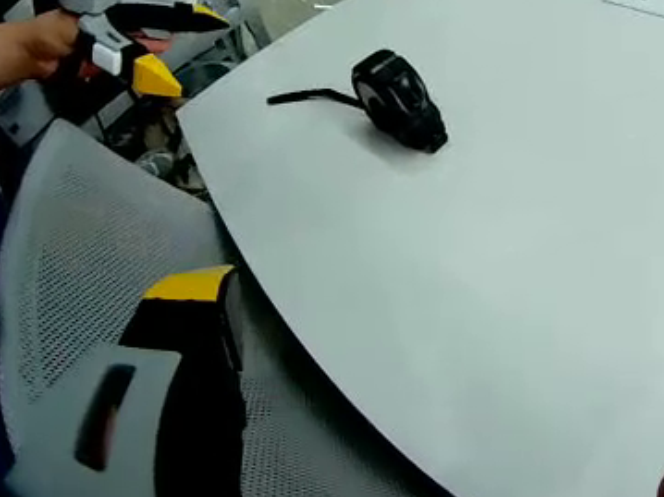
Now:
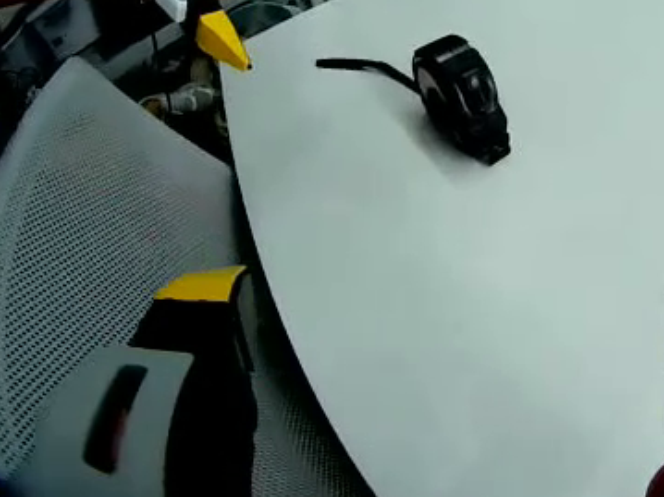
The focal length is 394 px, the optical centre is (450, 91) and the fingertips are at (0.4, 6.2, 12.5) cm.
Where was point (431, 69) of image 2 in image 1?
[369, 80]
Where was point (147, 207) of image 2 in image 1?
[148, 246]
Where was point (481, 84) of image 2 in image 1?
[411, 84]
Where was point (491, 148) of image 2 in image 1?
[431, 138]
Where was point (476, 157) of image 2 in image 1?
[419, 149]
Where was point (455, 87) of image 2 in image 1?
[391, 91]
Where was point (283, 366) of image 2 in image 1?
[296, 366]
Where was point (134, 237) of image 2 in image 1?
[143, 267]
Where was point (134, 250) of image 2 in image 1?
[145, 278]
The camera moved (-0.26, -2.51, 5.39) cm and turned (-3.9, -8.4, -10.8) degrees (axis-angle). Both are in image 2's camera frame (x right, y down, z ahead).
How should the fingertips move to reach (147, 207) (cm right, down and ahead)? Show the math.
Same point in image 1: (148, 246)
Lens distortion: too large to triangulate
Depth ≈ 21.9 cm
Right of the camera ≈ -22.6 cm
Down from the camera ≈ 8.7 cm
Offset = (right, down, depth) − fingertips = (-22.6, 8.7, 21.9) − (0.4, 6.2, 12.5) = (-23.0, 2.5, 9.4) cm
Between the fingers? no
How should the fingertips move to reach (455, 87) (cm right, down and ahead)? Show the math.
Same point in image 1: (391, 91)
Lens distortion: small
With the camera's turn undone = (391, 91) rotated by (3.9, 8.4, 10.8) degrees = (452, 59)
Disparity in y = 59 − 87 = -28 px
Pixels from centre = 59 − 91 = -32 px
Depth = (focal length × move down − pixels from centre × move ahead) ÷ disparity = (394 × (-2.51) − (-32) × 5.39) ÷ (-28) = (-988.94 − (-172.48)) ÷ (-28) = -816.46 ÷ (-28) = 29.2 cm
Right of the camera = (x − centre x) × depth ÷ focal length = (455 − 450) × 29.2 ÷ 394 = 0.4 cm
Down from the camera = (y − centre y) × depth ÷ focal length = (87 − 91) × 29.2 ÷ 394 = -0.3 cm
Offset = (right, down, depth) − fingertips = (0.4, -0.3, 29.2) − (0.4, 6.2, 12.5) = (0.0, -6.5, 16.7) cm
Between the fingers? no
